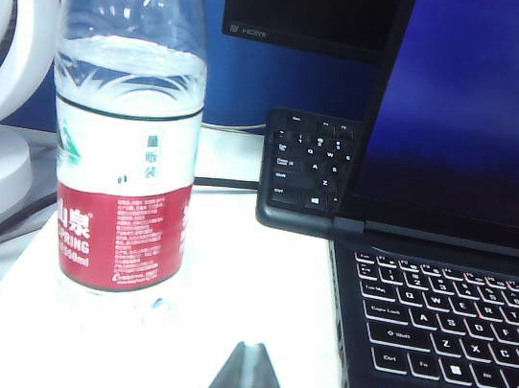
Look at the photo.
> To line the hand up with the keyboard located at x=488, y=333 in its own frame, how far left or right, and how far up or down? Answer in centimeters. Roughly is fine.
Right: 13 cm and down: 14 cm.
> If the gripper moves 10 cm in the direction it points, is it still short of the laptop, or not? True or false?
True
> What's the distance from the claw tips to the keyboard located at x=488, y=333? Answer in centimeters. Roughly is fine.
About 23 cm.
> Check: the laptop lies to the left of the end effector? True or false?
False
